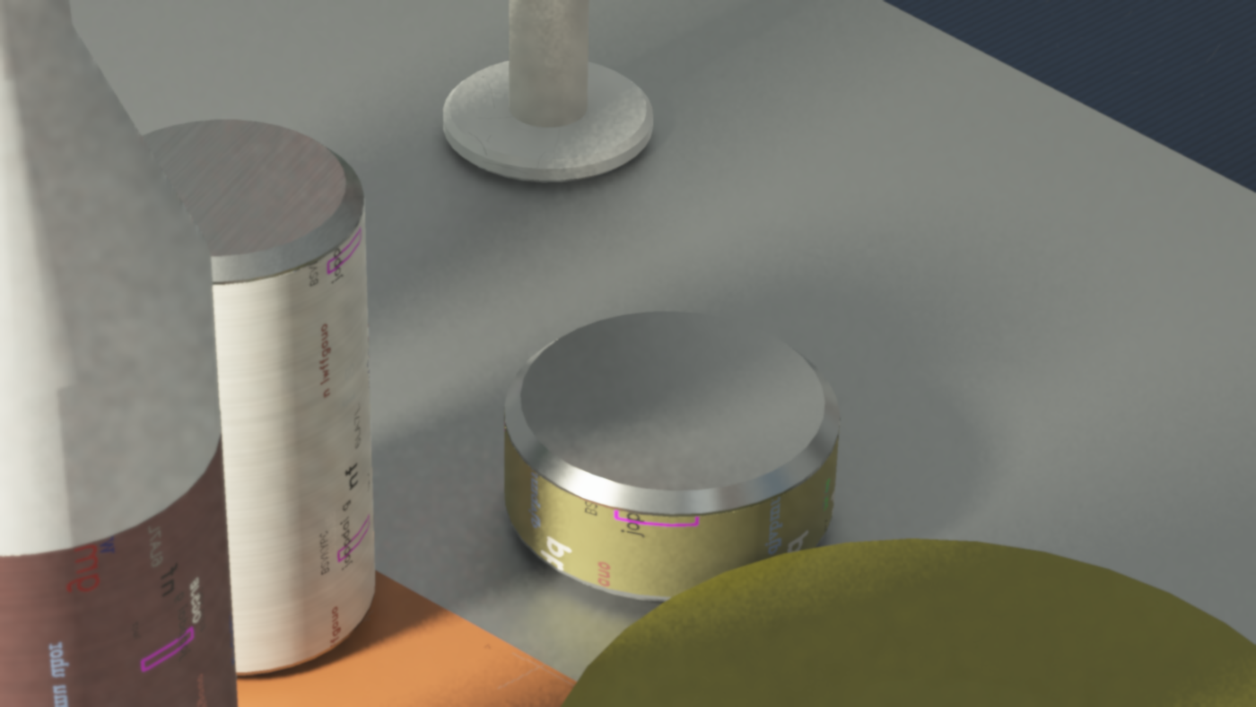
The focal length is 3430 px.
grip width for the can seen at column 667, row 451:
8.3 centimeters.
